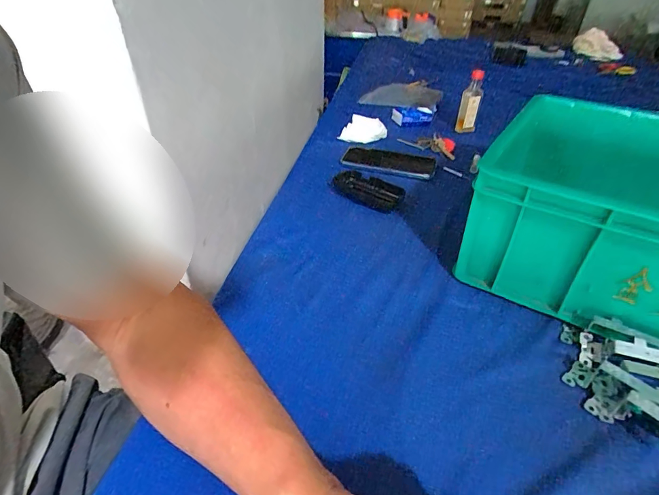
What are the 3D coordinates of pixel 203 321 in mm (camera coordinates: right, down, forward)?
(-101, 59, 313)

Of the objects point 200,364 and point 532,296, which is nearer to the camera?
point 200,364

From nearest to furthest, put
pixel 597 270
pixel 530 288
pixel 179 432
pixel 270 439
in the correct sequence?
pixel 270 439, pixel 179 432, pixel 597 270, pixel 530 288

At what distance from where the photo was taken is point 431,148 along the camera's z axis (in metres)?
0.73

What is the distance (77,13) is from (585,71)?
1490 millimetres

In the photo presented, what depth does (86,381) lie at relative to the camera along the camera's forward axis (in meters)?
0.45

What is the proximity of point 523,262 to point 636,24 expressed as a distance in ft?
7.34

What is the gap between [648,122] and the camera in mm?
510

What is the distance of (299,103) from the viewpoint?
1.38 meters

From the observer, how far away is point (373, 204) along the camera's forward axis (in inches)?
23.49

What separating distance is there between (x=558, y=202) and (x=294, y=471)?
0.998ft

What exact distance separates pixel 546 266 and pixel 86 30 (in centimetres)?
73.3

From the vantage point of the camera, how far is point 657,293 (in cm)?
34.8

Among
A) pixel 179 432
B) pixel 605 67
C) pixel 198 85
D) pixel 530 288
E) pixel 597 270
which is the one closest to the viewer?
pixel 179 432

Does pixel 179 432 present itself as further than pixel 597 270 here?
No

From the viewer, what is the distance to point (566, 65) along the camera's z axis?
133.3 centimetres

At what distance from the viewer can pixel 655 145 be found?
20.63 inches

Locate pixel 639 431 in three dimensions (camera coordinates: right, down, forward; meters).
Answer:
(0.253, 0.150, 0.318)

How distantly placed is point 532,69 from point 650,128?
0.90 meters

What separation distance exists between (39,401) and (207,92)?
39.41 inches

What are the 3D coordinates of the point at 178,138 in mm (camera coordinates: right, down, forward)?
(-456, -329, 1177)

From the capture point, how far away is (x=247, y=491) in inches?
9.73

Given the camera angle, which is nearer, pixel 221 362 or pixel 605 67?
pixel 221 362
